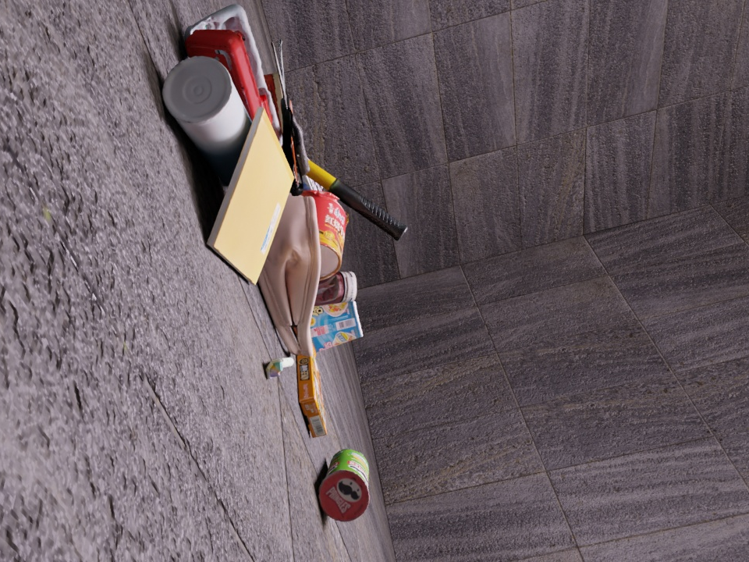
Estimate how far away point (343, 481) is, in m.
1.077
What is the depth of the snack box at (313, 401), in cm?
113.4
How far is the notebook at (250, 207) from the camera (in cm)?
77.5
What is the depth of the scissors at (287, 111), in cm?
95.8
